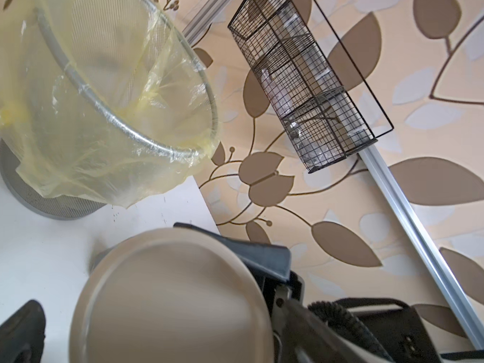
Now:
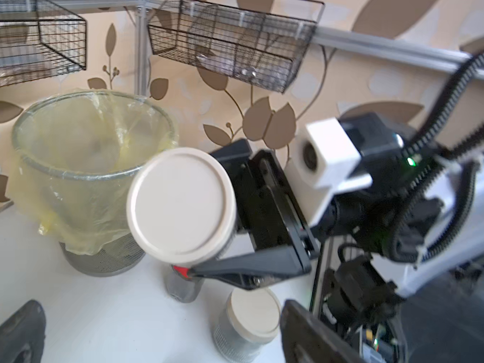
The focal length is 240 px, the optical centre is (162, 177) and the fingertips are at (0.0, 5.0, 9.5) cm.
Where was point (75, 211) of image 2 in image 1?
[61, 139]
